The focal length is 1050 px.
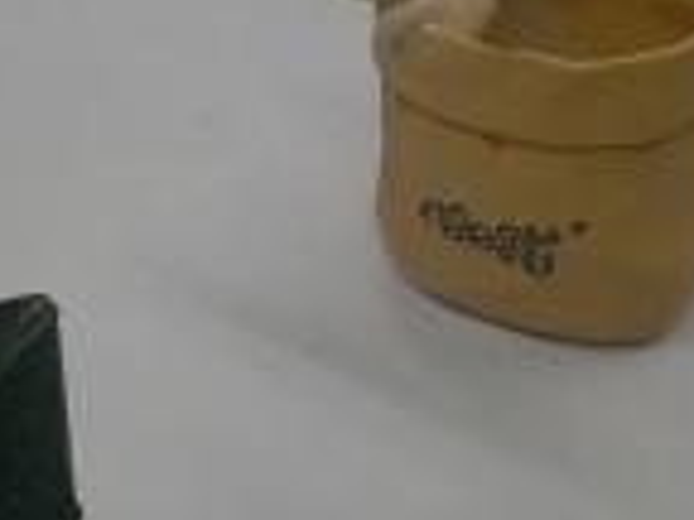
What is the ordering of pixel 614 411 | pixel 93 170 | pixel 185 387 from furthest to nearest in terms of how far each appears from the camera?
pixel 93 170
pixel 185 387
pixel 614 411

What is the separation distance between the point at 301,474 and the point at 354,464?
1.2cm

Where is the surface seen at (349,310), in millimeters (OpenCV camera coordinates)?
(1, 13, 258)

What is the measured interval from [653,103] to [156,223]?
0.501 ft

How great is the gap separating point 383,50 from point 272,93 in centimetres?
12.4

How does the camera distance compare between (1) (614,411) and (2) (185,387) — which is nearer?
(1) (614,411)

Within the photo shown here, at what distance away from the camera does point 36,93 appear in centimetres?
35.4

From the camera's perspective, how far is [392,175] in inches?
9.16

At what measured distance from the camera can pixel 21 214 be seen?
1.015ft

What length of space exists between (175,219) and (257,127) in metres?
0.043

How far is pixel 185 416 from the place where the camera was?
242 millimetres

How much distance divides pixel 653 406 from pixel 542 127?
6.9 cm

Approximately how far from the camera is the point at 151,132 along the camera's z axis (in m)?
0.329

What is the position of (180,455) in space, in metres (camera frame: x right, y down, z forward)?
(-0.037, 0.044, 0.235)

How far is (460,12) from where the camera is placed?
0.654 feet

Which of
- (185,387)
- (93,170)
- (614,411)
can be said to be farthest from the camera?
(93,170)

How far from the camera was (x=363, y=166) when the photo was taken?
0.982 ft

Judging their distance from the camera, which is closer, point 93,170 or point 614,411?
point 614,411

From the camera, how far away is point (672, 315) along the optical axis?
0.748 ft

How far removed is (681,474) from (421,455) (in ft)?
0.177

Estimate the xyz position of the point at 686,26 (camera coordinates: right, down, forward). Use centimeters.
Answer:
(7.4, -5.1, 22.9)

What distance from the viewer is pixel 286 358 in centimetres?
25.0
